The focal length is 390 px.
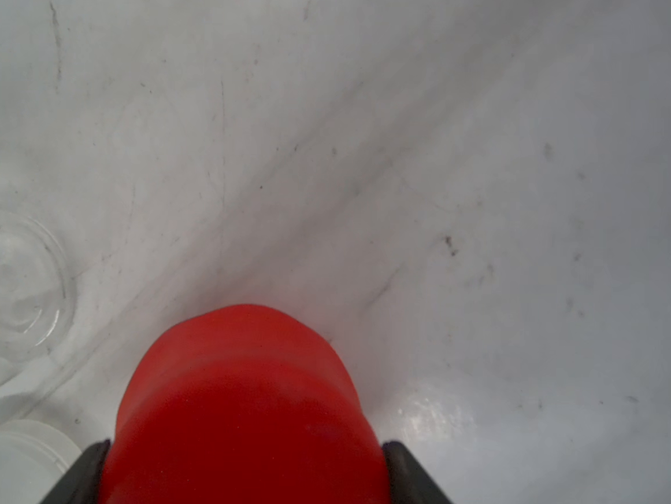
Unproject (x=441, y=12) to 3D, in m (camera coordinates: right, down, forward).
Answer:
(0.028, -0.062, 0.115)

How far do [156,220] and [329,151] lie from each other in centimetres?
5.8

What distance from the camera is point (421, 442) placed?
129 mm

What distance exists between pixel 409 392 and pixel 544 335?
0.040 meters

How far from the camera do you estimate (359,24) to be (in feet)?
0.375

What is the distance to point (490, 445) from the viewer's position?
0.130 meters

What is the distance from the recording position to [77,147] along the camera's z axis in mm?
113

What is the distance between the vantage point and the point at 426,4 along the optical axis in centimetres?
11.5

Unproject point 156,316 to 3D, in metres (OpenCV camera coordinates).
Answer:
(-0.060, 0.020, 0.120)

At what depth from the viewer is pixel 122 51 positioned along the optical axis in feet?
0.362

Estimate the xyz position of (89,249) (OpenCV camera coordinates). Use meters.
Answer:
(-0.083, -0.001, 0.116)

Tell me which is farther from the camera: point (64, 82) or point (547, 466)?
point (547, 466)

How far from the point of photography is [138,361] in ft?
0.400

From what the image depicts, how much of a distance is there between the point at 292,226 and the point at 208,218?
27 mm

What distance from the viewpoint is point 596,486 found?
0.433 feet

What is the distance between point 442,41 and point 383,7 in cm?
1.9

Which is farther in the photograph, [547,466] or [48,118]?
[547,466]

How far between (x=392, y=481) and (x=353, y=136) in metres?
0.083

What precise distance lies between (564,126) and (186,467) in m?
0.123

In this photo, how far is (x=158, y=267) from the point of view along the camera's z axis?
0.388 feet
